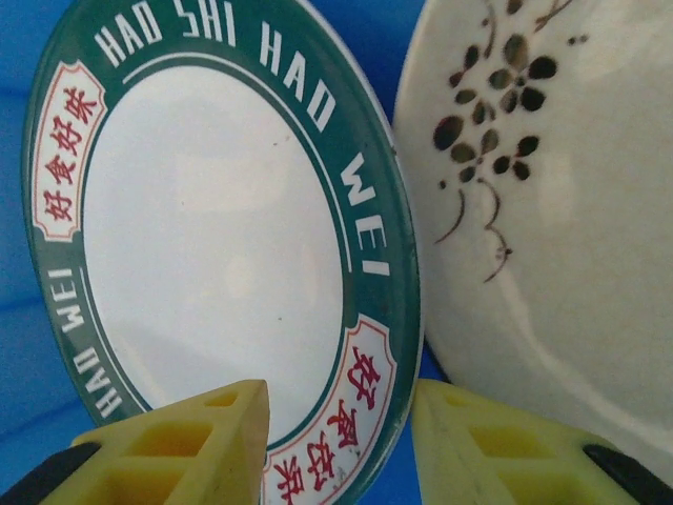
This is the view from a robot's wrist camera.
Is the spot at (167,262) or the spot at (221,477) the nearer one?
the spot at (221,477)
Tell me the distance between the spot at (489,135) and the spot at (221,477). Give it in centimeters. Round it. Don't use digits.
eight centimetres
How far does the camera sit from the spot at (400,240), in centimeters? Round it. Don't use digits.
nine centimetres
